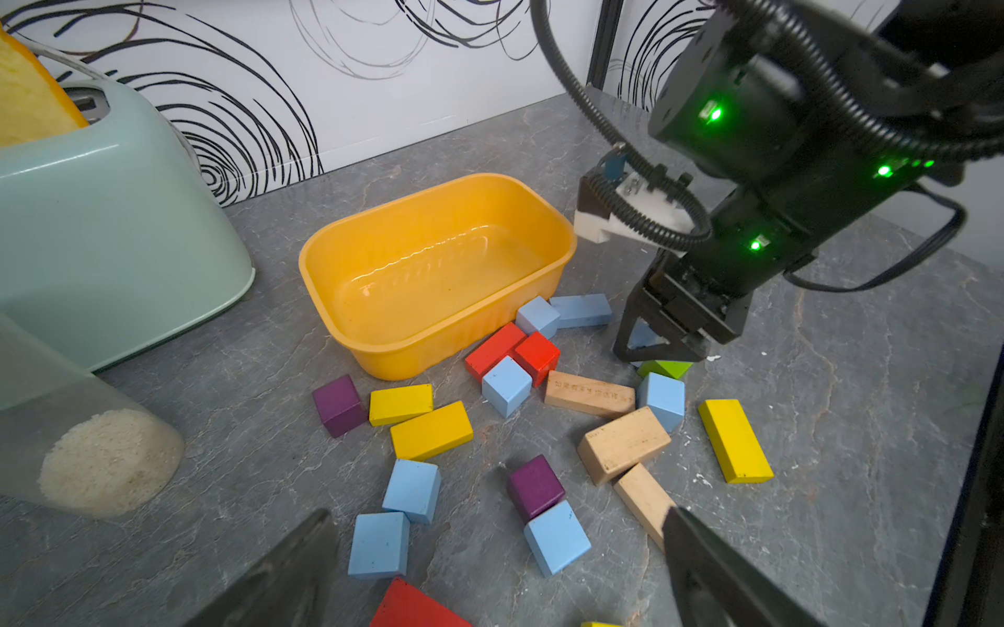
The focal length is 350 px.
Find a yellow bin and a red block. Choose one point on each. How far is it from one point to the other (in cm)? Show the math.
Yellow bin: at (420, 273), depth ≈ 39.0 cm
Red block: at (482, 360), depth ≈ 31.5 cm
Gap across the image ≈ 11.0 cm
Depth gap = 39.0 - 31.5 = 7.5 cm
Total distance = √(gap across the image² + depth gap²) = √(11.0² + 7.5²) = 13.3 cm
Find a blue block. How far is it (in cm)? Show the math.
Pixel: (556, 536)
Edge pixels: (532, 552), (580, 525)
Apparent size = √((580 - 532)² + (552 - 525)²) = 55 px
Physical size ≈ 3.4 cm
Distance from the camera = focal length · physical size / apparent size = 350 · 3.4 / 55 = 21.6 cm
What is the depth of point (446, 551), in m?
0.239
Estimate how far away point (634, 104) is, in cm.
77.4
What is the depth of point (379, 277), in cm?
38.4
